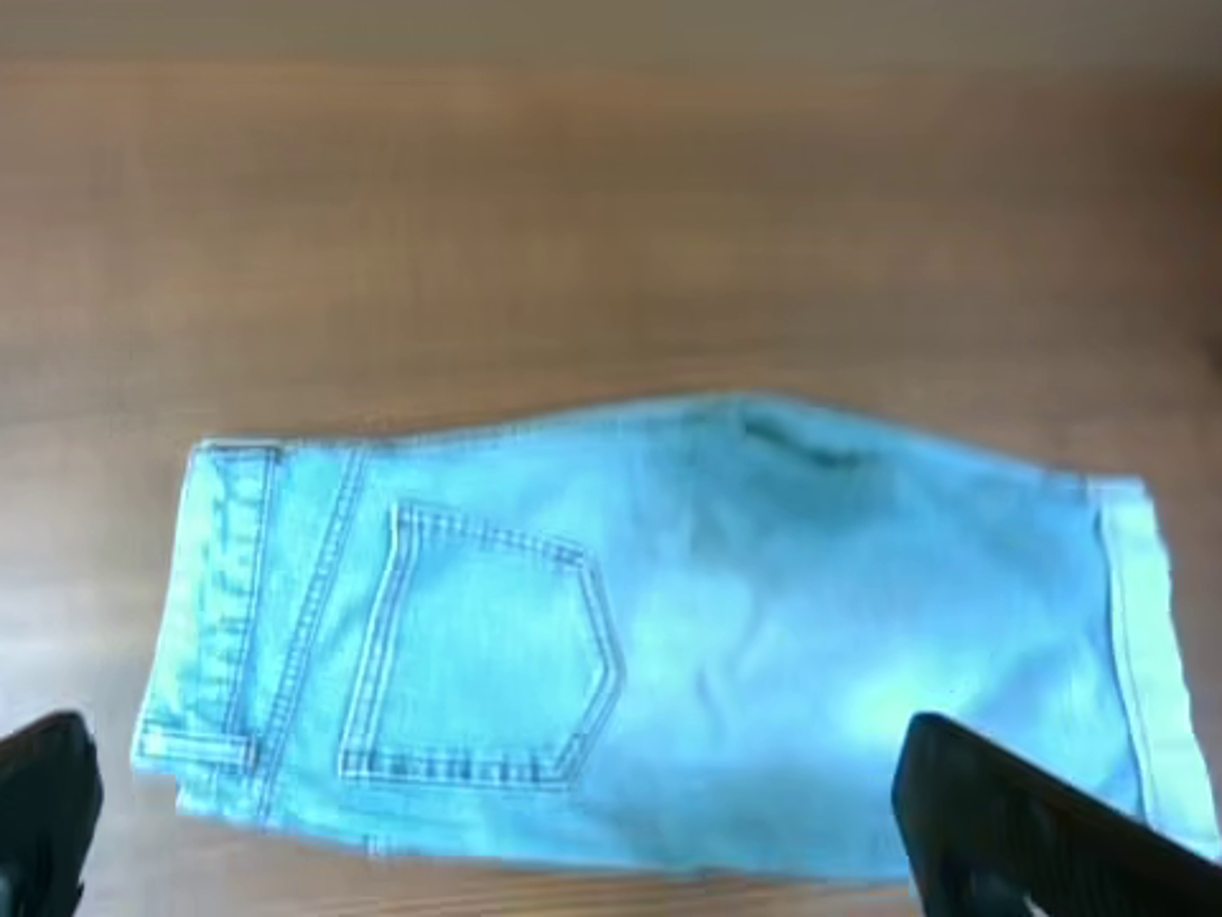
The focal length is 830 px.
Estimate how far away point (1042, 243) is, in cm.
56.3
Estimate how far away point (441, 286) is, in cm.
49.2
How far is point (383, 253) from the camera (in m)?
0.495
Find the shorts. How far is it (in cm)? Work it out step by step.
Pixel: (709, 635)
Opposite edges: (165, 606), (1179, 657)
Size in pixels = sqrt((1179 - 165)^2 + (657 - 606)^2) = 1015 px
Physical size: about 53.0 cm
Depth = focal length * physical size / size in pixels = 830 * 53.0 / 1015 = 43.3 cm
